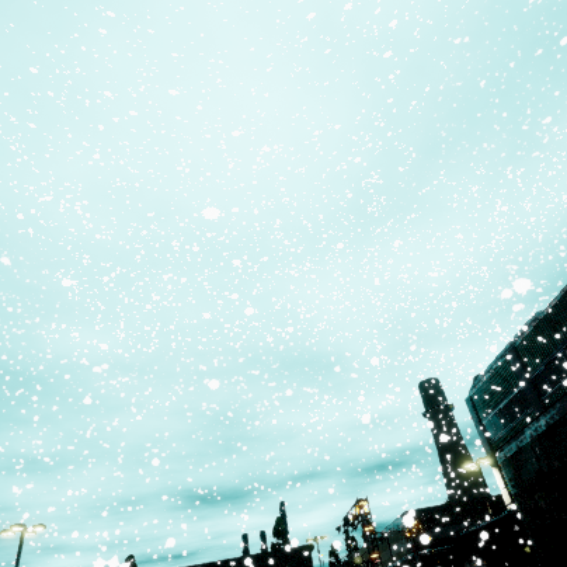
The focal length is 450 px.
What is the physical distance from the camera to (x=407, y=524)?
5.20 metres

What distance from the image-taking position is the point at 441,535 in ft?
169

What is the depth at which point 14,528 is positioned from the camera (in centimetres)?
2906

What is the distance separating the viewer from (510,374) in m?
31.1

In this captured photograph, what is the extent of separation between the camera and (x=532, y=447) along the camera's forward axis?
21.5 ft

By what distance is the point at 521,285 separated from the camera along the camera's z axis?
183 inches

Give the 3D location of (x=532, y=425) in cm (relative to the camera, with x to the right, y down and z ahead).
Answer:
(388, 223, 657)

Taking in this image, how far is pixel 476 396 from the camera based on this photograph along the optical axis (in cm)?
3514

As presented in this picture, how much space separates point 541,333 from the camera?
27704 mm

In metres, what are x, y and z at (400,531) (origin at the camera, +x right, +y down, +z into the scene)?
(15.37, 32.12, 55.65)

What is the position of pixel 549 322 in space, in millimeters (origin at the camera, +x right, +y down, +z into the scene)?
(16887, 2550, 26894)

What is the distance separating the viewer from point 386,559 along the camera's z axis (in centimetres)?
6192
